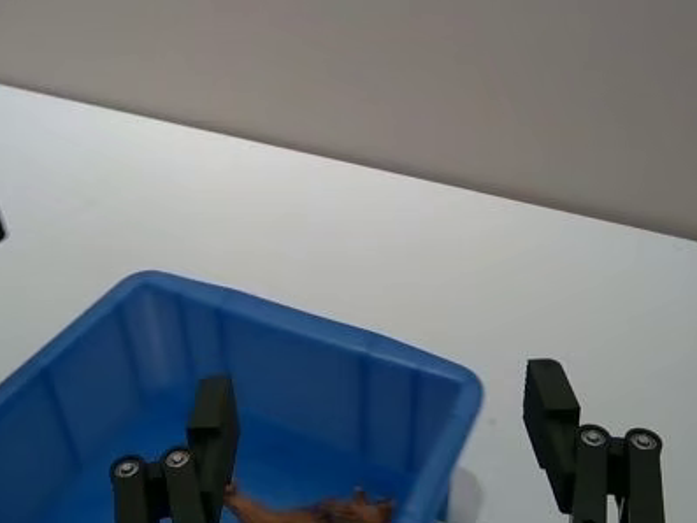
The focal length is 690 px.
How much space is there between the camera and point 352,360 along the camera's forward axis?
0.998 ft

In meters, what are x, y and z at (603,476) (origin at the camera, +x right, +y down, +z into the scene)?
(0.054, 0.045, 0.148)

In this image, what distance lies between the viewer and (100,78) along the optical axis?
63.8 centimetres

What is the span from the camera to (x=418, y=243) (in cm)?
48.1

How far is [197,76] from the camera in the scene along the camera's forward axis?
0.593 metres

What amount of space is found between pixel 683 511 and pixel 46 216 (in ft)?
1.451

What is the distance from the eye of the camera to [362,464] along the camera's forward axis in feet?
1.096

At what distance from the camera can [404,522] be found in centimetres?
23.5

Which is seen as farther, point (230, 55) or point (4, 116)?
point (4, 116)

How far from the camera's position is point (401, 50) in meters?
0.503

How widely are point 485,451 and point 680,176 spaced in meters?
0.255

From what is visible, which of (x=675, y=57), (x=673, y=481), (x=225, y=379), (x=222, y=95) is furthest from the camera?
(x=222, y=95)

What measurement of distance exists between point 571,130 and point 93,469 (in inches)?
14.57

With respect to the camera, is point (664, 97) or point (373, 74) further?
point (373, 74)

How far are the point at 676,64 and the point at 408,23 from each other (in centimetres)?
18.3

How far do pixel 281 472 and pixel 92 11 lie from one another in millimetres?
459

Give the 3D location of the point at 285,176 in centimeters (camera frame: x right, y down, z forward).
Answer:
(-5.0, -6.8, 54.9)

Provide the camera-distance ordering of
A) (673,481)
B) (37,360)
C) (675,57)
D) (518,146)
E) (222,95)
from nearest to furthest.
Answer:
(37,360), (673,481), (675,57), (518,146), (222,95)

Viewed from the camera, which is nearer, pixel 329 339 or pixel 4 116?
pixel 329 339

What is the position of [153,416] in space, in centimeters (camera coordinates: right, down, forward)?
(-9.8, 7.8, 35.5)

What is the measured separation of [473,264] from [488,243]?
0.027 meters

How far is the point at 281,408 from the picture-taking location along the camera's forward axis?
34.2 cm

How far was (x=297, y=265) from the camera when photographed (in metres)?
0.462
